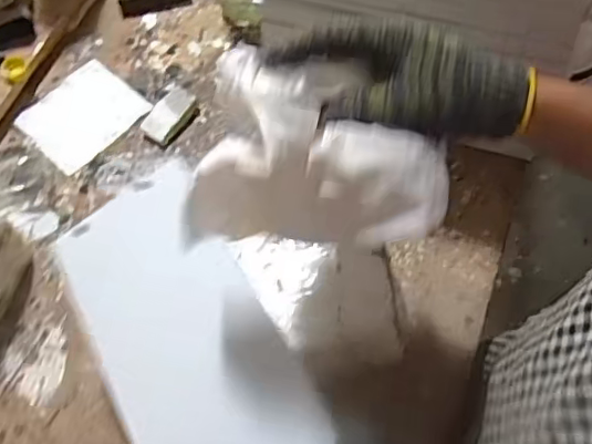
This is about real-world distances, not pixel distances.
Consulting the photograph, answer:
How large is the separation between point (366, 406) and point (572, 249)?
1006mm

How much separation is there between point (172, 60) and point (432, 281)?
0.429m

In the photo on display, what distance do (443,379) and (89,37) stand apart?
0.613 meters

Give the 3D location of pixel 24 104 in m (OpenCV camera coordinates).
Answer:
(-0.330, -0.146, 0.773)

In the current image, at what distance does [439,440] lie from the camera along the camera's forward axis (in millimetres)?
576

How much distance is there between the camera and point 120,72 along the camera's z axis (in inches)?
31.16

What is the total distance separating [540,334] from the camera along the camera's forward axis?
36.3 centimetres

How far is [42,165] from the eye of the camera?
72.1 centimetres

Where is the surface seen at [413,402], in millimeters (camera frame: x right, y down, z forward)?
(105, 157, 590)

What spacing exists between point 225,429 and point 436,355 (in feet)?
0.766

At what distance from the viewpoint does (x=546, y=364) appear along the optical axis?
1.116 ft

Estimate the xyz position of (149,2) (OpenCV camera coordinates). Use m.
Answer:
(-0.199, -0.300, 0.845)

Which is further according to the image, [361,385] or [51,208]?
[51,208]

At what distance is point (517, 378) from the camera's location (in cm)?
36.9

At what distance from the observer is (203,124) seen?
75.1cm

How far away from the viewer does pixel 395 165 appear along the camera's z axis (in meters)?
0.376

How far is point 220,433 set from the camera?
17.85 inches

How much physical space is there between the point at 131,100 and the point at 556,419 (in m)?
0.616

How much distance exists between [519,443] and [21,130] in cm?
66.0
